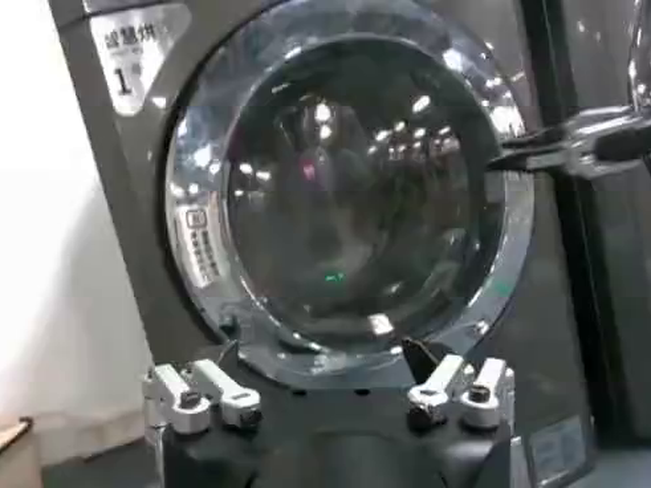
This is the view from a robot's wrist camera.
**Question:** The spot at (x=297, y=82) — depth in inches? Leave out the unit.
**Answer:** 24.1

**Question:** I want to know how far the spot at (x=566, y=169) is from the camera. Use inches. Leave out the unit.
**Answer:** 14.8

**Question:** Hey, which is nearer the camera, the spot at (x=487, y=150) or the spot at (x=40, y=134)?
**Answer:** spot at (x=487, y=150)

**Question:** How far away from the viewer does the spot at (x=329, y=181) sit in inches? Leave out the unit.
**Answer:** 26.1

**Question:** Give the depth of the spot at (x=523, y=317) relative to the camera. Use inches. Leave out the unit.
**Answer:** 29.1

**Question:** Guess how far the spot at (x=47, y=190) is from the lens. Use inches. Leave out the unit.
**Answer:** 44.8

**Question:** Not the pixel distance, the real one: how far is the spot at (x=297, y=82) from the spot at (x=523, y=317) in inches? Leave out the unit.
**Answer:** 20.5

